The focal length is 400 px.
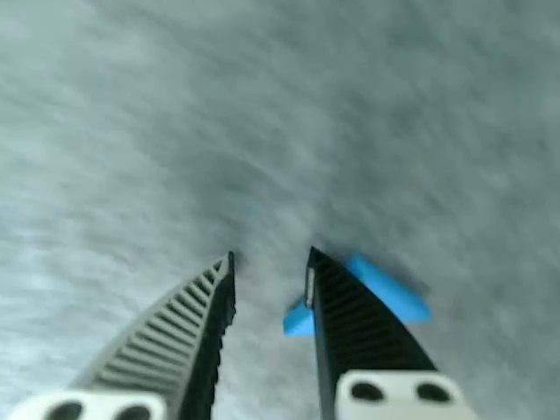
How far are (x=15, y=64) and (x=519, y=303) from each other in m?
0.165

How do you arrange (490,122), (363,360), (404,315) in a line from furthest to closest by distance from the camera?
(404,315) → (490,122) → (363,360)

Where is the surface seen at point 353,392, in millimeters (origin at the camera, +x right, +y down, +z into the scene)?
(14, 34, 76)

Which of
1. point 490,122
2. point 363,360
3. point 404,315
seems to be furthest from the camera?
point 404,315

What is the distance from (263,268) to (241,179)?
3.1 centimetres

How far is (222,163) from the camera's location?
4.10 inches

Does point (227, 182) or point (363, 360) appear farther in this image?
point (227, 182)

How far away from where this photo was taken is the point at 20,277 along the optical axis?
0.384ft

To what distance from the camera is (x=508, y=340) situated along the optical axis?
0.150 meters

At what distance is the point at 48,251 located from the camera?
113 mm

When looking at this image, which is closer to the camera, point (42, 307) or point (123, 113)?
point (123, 113)

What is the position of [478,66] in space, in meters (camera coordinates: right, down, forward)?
(0.048, -0.035, 0.098)

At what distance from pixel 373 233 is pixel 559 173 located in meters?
0.055

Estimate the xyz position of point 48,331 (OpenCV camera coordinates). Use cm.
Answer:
(-7.4, 3.9, 12.8)

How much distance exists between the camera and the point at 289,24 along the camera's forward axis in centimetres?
9.1

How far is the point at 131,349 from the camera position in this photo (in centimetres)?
8.6

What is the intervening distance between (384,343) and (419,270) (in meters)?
0.046

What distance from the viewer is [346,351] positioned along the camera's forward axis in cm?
8.7

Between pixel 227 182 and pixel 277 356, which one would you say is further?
pixel 277 356

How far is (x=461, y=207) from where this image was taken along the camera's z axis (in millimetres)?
117

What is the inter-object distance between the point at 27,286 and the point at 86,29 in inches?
3.00

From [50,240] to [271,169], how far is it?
6.5 centimetres

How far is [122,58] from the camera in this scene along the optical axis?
0.299ft
